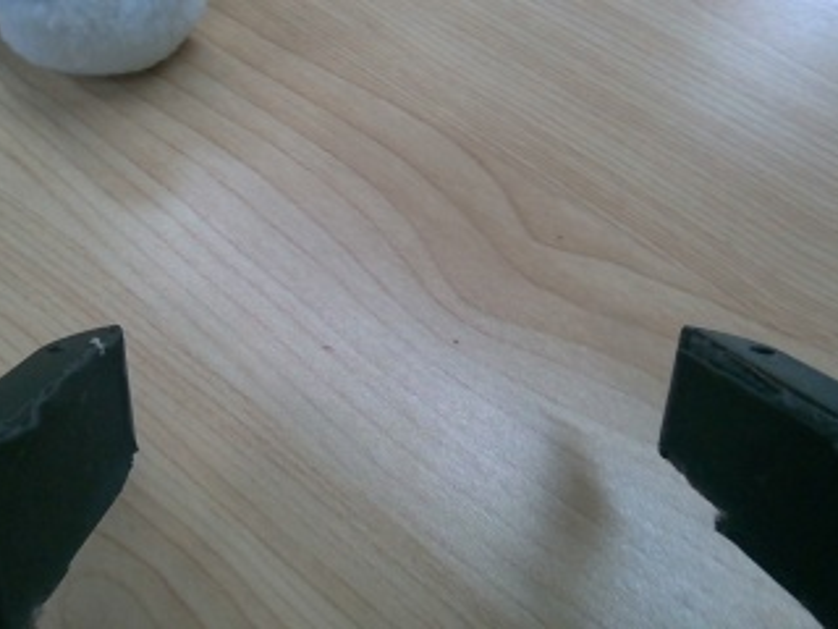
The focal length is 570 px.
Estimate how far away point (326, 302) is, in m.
0.131
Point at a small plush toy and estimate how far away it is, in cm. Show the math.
Location: (74, 35)
Edges: (3, 38), (184, 38)
Apparent size = 184 - 3 = 181 px
Physical size: about 4.4 cm
Distance from the camera = focal length * physical size / apparent size = 570 * 4.4 / 181 = 13.9 cm
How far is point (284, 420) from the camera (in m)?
0.120
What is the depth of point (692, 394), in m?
0.083
